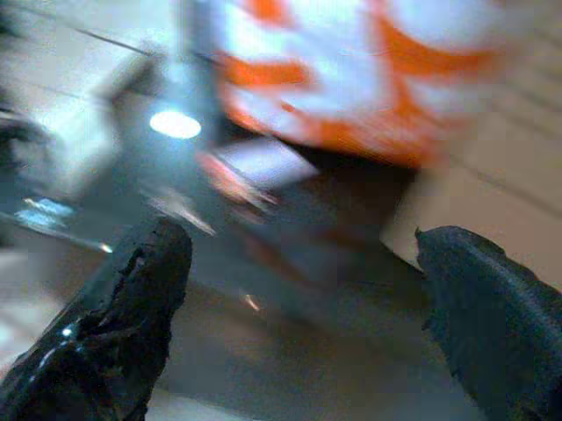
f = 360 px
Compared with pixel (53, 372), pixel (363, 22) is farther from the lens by 26.9 cm.
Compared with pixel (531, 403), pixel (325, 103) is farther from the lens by 32.9 cm.
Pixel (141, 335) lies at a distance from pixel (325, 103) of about 35.9 cm.
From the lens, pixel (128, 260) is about 7.1 cm away.
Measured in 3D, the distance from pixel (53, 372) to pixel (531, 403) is 8.1 cm.
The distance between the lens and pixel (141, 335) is 7.0 cm.
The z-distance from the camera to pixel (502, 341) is 6.9 cm.
